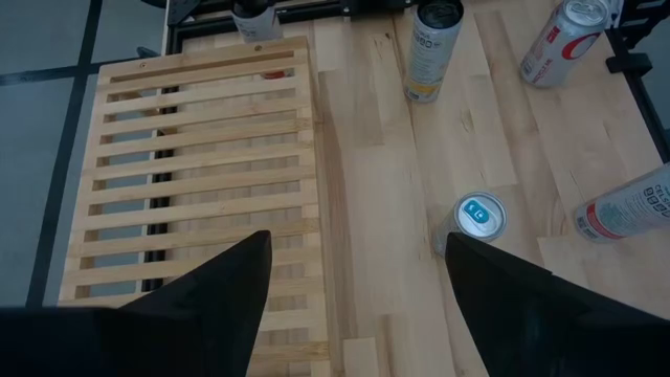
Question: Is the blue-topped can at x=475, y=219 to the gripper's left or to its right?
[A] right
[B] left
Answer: A

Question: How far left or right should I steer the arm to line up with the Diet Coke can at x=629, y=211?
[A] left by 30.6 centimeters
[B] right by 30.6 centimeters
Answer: B

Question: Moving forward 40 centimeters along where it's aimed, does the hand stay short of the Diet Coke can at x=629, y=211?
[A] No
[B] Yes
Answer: A

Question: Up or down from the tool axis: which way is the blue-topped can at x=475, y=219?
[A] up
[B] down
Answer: B

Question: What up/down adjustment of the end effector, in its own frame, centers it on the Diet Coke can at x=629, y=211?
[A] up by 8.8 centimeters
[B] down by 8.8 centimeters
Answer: B

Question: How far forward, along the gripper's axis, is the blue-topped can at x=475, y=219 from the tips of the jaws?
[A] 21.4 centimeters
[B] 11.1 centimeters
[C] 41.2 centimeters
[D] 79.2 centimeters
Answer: A

